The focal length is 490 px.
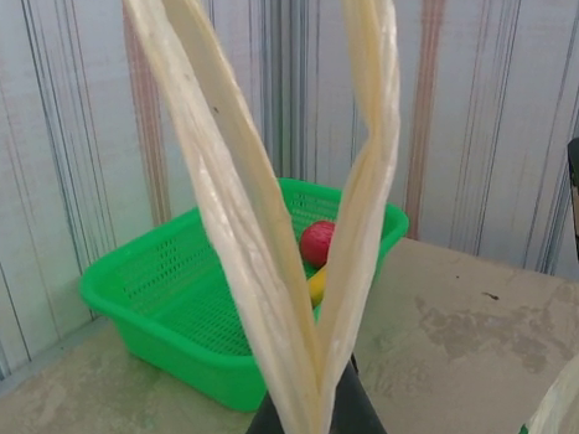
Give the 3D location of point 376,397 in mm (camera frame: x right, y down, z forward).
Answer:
(89, 183, 496)

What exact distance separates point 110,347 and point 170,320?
7.3cm

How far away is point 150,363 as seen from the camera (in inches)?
21.02

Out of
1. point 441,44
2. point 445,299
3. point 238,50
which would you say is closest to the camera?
point 445,299

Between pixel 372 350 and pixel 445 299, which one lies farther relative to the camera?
pixel 445 299

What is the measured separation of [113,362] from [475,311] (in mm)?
440

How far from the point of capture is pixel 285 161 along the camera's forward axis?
919mm

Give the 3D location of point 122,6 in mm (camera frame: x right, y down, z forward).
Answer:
(-200, -252, 571)

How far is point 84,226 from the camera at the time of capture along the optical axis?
1.974 ft

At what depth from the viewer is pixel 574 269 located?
2.380 ft

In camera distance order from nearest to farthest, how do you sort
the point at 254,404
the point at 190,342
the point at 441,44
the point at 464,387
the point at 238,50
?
the point at 190,342 → the point at 254,404 → the point at 464,387 → the point at 441,44 → the point at 238,50

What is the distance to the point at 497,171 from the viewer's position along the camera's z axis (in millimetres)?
734

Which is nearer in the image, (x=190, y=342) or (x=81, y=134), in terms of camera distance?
(x=190, y=342)

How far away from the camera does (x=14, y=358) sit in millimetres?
559

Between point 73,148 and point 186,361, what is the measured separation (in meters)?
0.28

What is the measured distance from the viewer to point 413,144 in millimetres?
790

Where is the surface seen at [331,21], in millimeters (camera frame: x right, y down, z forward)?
(70, -323, 783)

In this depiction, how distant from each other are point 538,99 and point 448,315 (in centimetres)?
33.4

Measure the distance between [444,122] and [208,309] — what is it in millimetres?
455

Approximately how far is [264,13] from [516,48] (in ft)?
1.32

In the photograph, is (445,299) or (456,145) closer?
(445,299)

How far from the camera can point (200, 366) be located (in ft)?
1.48

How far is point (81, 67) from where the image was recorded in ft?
1.79
